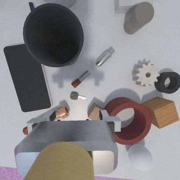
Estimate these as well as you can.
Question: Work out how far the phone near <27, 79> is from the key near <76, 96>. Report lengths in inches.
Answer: approx 4.6 inches

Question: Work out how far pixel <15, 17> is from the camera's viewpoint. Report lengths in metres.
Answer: I'd estimate 0.199 metres.

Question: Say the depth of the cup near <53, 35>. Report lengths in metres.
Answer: Close to 0.168 metres.

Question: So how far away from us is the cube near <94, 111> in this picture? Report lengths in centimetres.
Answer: Estimated at 21.7 centimetres.

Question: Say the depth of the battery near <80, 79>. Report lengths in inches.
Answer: I'd say 8.6 inches.

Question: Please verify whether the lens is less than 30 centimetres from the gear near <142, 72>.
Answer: yes

